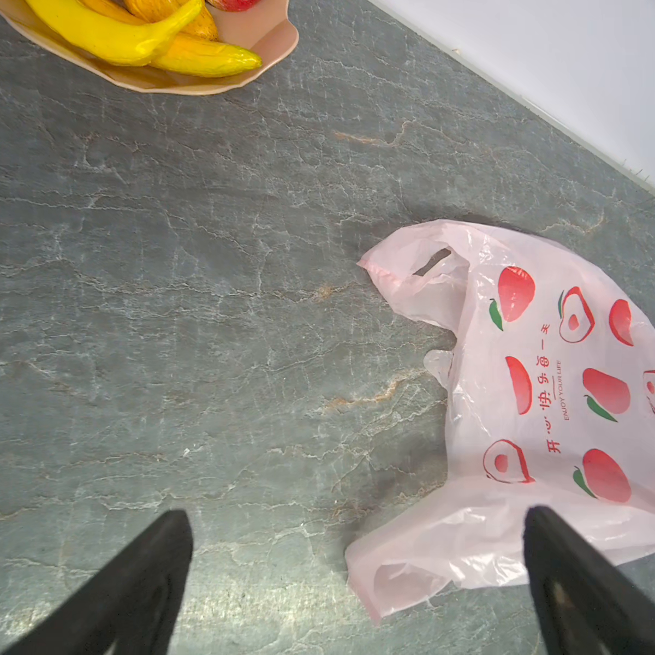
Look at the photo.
<question>What translation, in m, carries the fingertip point onto the banana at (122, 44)? Express it along the camera axes: x right, y down, z forward.</question>
<answer>(-0.158, -0.233, 0.164)</answer>
